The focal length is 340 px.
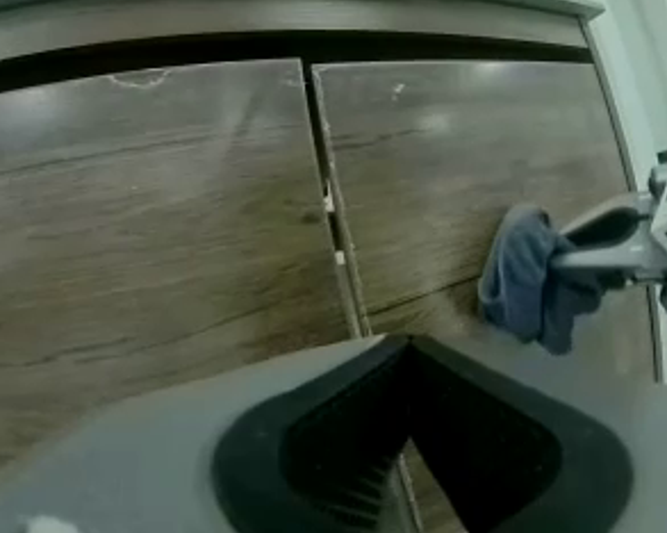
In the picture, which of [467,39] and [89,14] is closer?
[89,14]

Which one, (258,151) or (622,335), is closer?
(258,151)

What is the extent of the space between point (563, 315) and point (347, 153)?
0.772ft

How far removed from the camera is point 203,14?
0.693ft

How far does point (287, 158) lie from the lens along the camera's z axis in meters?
0.243

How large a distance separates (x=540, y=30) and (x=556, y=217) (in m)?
0.218

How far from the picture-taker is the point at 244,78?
229mm

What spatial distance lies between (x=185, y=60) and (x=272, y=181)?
115 millimetres

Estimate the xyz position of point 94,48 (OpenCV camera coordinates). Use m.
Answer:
(-0.186, -0.145, 0.200)

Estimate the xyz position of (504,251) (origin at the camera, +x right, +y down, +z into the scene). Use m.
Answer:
(0.139, -0.007, 0.262)

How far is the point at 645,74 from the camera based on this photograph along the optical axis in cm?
121.5

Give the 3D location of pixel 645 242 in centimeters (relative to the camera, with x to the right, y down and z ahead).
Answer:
(22.3, -0.3, 19.0)

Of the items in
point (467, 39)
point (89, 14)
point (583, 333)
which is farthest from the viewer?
point (583, 333)

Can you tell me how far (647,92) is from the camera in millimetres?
1226

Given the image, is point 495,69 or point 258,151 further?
point 495,69

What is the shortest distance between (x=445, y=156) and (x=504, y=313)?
5.61 inches

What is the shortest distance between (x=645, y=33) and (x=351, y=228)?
8.050 ft

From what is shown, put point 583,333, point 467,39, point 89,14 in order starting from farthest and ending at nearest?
point 583,333 → point 467,39 → point 89,14

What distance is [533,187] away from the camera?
291mm

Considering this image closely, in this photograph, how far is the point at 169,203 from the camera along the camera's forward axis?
0.750 feet

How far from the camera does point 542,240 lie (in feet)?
0.855

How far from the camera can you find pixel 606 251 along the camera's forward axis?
0.720 feet

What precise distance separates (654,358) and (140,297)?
23.00 inches
